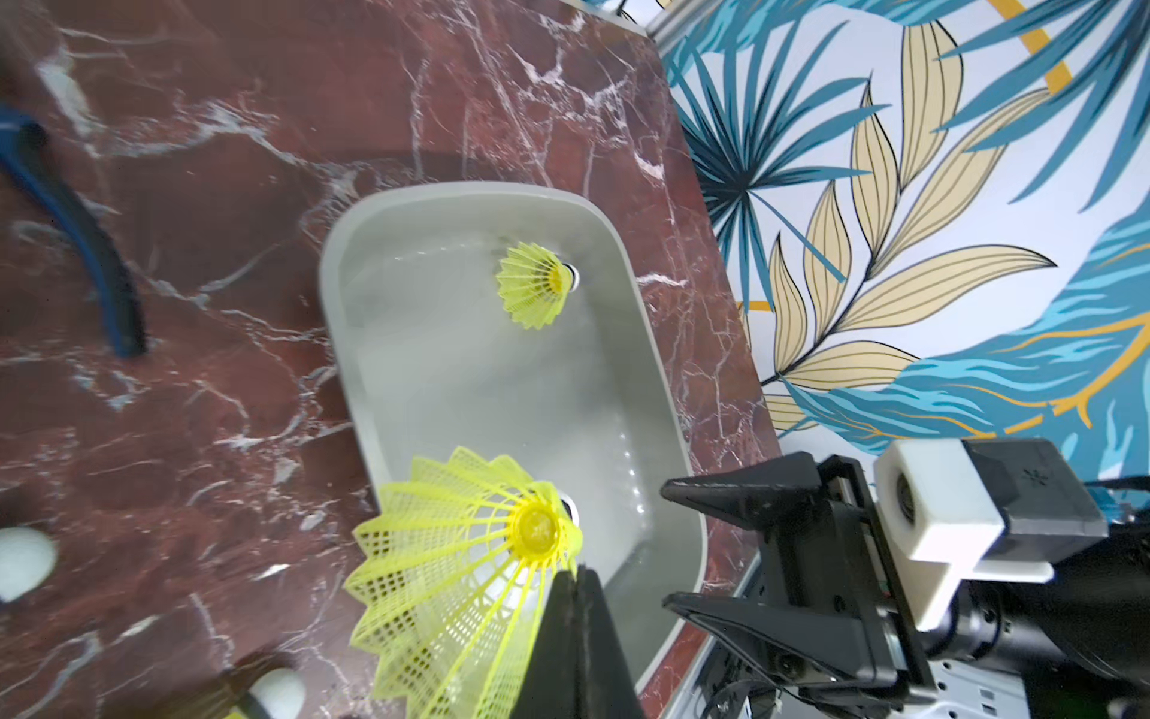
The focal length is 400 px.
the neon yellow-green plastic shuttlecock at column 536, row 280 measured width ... 6.0 cm
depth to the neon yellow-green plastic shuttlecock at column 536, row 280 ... 34.3 cm
